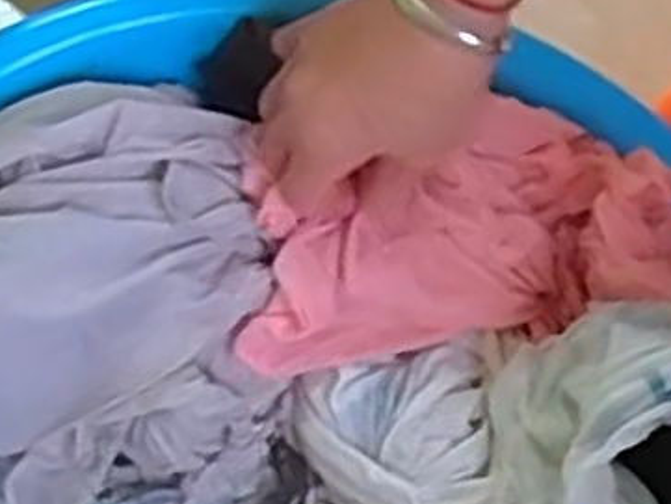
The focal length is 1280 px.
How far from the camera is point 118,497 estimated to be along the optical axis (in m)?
0.591

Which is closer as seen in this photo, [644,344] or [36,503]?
[644,344]

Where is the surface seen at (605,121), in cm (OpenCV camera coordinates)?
(12.4, -6.0, 59.1)

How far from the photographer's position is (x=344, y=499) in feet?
1.923

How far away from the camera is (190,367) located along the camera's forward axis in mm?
566

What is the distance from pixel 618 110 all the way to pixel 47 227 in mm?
263

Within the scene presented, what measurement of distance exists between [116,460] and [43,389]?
5.2cm

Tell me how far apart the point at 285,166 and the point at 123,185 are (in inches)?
3.07

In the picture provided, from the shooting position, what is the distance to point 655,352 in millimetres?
493

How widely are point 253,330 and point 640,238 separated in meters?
0.172

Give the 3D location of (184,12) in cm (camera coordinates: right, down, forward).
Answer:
(-7.2, -11.5, 60.2)

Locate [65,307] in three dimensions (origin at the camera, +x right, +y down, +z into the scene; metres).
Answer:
(-0.115, 0.024, 0.545)

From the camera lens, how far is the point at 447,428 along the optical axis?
0.561m

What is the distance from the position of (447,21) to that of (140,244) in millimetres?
173

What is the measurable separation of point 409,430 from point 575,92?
0.170m

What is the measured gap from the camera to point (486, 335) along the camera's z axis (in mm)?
573

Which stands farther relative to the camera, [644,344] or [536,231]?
[536,231]

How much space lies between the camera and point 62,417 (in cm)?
57.7

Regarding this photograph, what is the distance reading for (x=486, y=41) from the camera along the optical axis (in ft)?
1.565

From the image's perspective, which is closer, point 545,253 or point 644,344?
point 644,344

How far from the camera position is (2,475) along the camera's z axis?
0.588 meters
